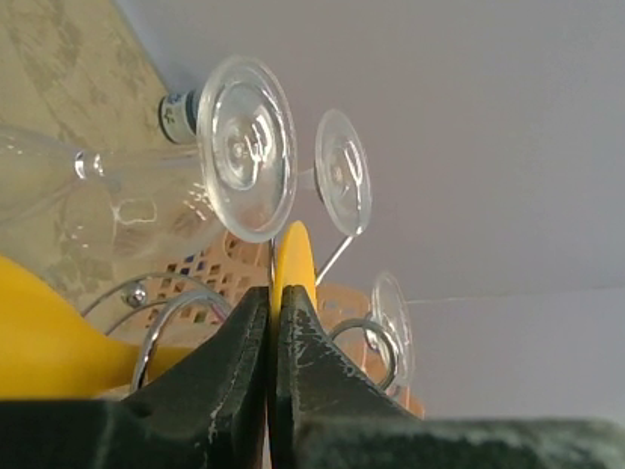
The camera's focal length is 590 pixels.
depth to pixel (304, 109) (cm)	80.1
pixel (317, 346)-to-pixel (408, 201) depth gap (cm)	81.0
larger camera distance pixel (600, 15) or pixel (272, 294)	pixel (600, 15)
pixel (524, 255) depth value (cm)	96.8
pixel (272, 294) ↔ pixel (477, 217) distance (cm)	82.8
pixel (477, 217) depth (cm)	91.7
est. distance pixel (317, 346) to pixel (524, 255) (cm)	93.2
